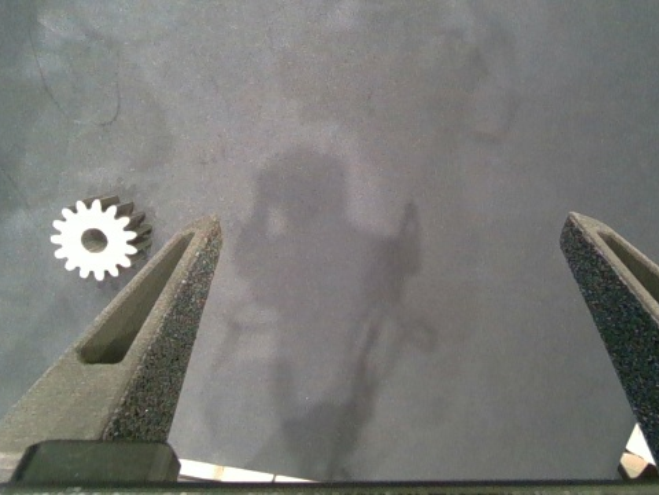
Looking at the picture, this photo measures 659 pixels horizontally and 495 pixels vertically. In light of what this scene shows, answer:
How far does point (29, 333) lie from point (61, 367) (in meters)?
0.30

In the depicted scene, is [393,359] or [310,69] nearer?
[310,69]

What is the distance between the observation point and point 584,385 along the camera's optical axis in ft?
1.18

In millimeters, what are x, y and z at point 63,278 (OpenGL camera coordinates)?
(-183, -21, -315)

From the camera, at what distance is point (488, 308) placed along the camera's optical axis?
341mm

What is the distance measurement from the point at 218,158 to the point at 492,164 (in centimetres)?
19.3

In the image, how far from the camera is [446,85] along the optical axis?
0.30 m

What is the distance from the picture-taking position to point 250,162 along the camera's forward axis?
307 mm

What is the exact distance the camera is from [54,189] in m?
0.30

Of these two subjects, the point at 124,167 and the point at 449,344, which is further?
the point at 449,344

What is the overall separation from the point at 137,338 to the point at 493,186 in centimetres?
29.1

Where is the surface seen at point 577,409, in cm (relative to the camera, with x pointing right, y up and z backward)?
(21.0, -13.6, -36.5)

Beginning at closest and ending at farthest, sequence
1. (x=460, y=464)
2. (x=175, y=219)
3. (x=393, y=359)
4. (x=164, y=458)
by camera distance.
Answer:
(x=164, y=458)
(x=175, y=219)
(x=393, y=359)
(x=460, y=464)

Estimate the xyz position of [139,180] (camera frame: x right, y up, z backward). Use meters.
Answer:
(-0.127, 0.045, -0.305)

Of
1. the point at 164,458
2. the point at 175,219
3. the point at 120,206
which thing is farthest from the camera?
the point at 175,219

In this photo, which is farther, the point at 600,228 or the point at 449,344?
the point at 449,344

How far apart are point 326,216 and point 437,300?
106mm

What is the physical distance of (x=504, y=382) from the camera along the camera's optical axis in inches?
13.97

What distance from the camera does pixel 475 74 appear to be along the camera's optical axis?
0.30 meters

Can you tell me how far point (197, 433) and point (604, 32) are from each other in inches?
16.55

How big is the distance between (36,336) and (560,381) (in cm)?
40.2

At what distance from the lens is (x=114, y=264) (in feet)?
0.94

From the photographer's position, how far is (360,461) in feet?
1.18
